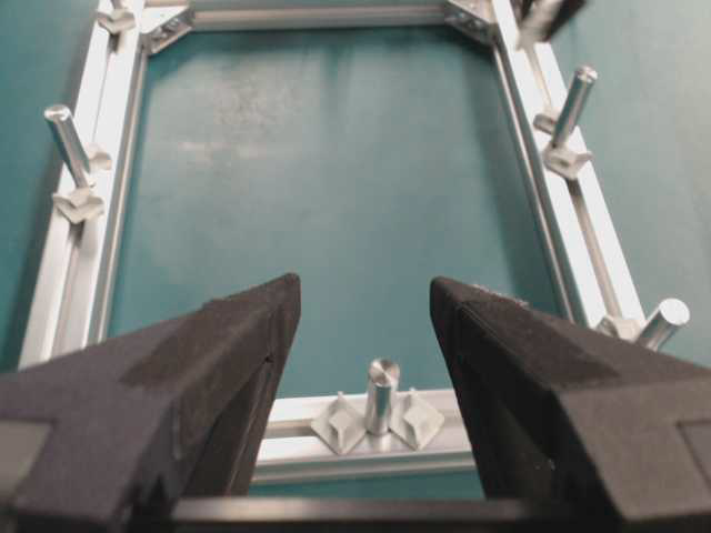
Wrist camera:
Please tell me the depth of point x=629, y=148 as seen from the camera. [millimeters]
about 458 mm
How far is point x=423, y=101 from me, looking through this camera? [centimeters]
about 48.0 cm
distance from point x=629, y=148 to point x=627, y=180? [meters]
about 0.029 m
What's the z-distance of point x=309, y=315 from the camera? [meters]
about 0.382 m
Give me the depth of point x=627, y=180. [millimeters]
about 442 mm
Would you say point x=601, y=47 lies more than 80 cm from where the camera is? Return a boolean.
false
